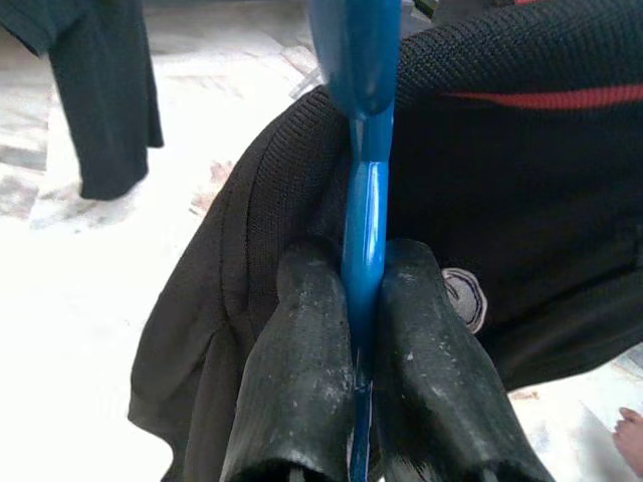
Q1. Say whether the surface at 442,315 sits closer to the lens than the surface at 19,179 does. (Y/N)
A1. Y

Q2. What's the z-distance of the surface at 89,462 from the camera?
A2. around 643 millimetres

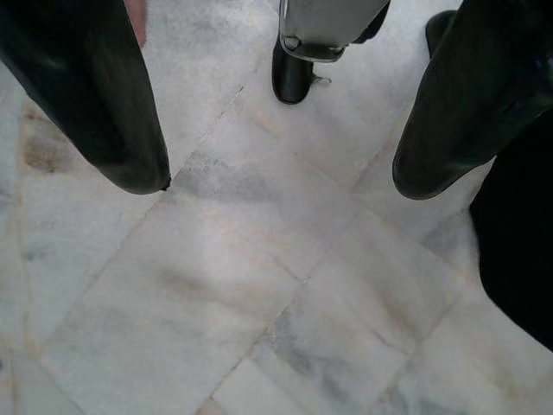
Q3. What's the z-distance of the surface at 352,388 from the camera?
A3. around 690 millimetres

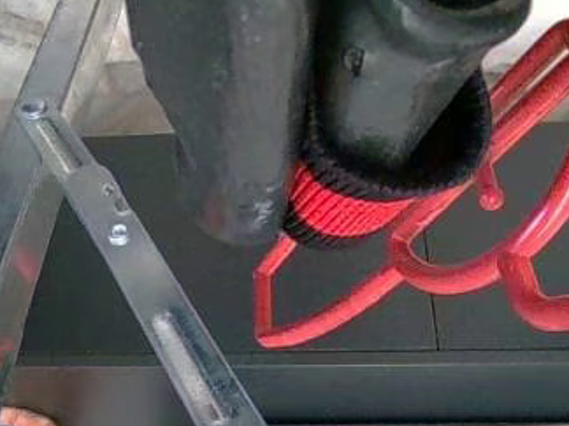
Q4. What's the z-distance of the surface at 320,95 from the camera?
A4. around 79 millimetres

